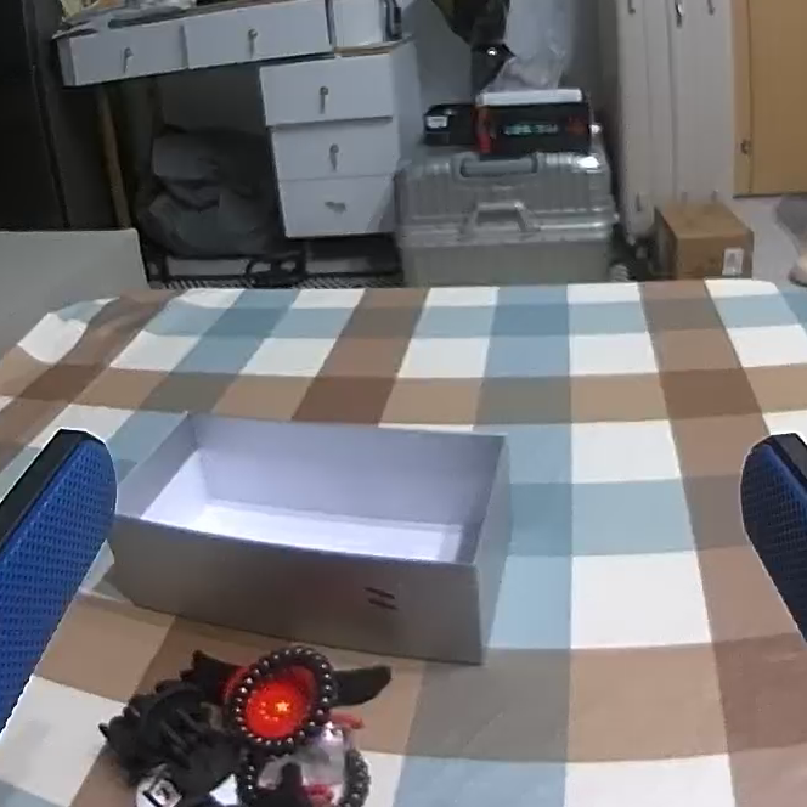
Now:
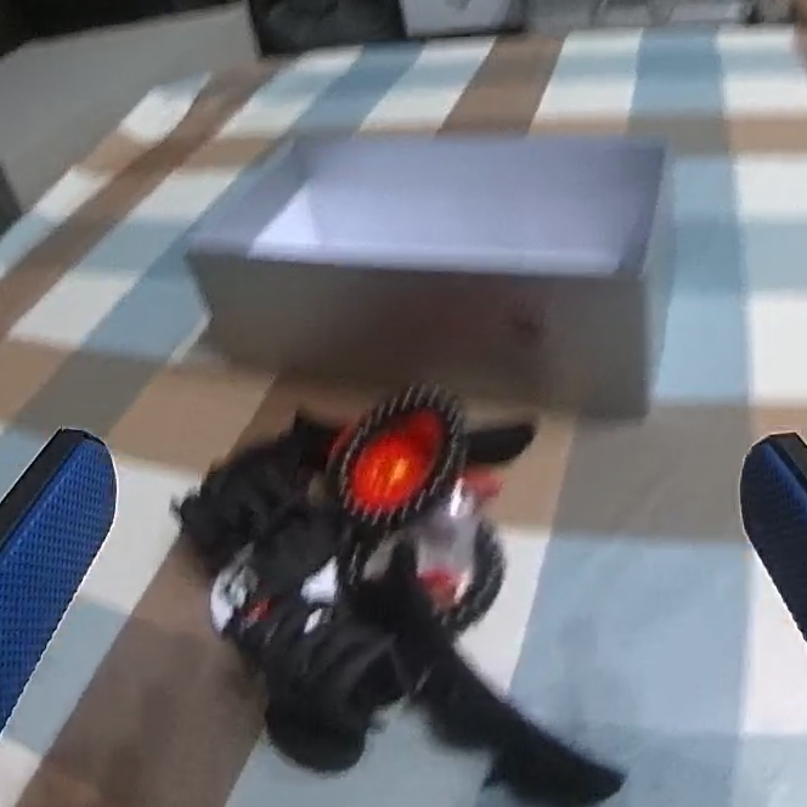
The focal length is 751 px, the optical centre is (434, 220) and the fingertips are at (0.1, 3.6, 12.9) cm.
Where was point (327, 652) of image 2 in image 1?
out of view
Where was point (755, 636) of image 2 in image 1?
out of view
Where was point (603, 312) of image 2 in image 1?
[445, 587]
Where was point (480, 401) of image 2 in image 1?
[346, 652]
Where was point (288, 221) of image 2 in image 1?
[182, 482]
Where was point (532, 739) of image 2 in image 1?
out of view
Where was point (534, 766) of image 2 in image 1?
out of view
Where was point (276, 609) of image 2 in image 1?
out of view
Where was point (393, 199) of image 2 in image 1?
[273, 470]
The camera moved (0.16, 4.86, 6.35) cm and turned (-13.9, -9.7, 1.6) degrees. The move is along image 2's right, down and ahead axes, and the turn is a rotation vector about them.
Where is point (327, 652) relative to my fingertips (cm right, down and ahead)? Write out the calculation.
Match in image 1: out of view, so can't triangulate
Estimated depth ≈ 15.3 cm
Right of the camera ≈ -2.5 cm
Down from the camera ≈ 10.1 cm
From the fingertips = (right, down, depth) - fingertips = (-2.5, 10.1, 15.3) - (0.1, 3.6, 12.9) = (-2.6, 6.5, 2.4) cm
If I closed now, would that point be between the fingertips? no
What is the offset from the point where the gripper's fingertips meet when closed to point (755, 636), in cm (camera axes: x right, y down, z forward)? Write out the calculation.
Match in image 1: out of view, so can't triangulate
Estimated depth ≈ 17.1 cm
Right of the camera ≈ 8.9 cm
Down from the camera ≈ 11.5 cm
From the fingertips = (right, down, depth) - fingertips = (8.9, 11.5, 17.1) - (0.1, 3.6, 12.9) = (8.8, 7.9, 4.2) cm
If I closed now, would that point be between the fingertips? no
